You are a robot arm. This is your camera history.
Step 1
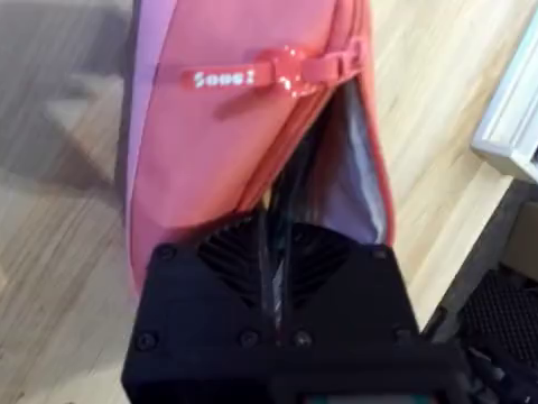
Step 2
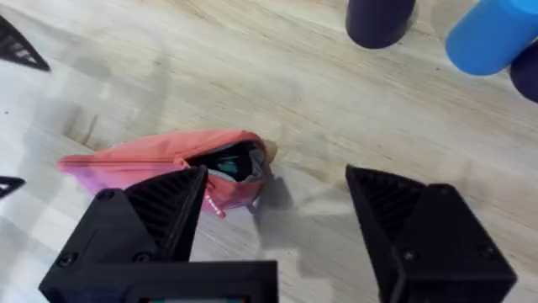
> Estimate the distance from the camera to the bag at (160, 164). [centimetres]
30.5 cm
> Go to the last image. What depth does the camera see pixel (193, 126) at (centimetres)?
40.2 cm
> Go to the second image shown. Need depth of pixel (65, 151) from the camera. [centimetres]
42.7 cm
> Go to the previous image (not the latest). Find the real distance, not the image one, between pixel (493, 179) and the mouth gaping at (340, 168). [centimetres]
34.8 cm
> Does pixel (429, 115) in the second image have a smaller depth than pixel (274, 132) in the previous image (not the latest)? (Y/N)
N
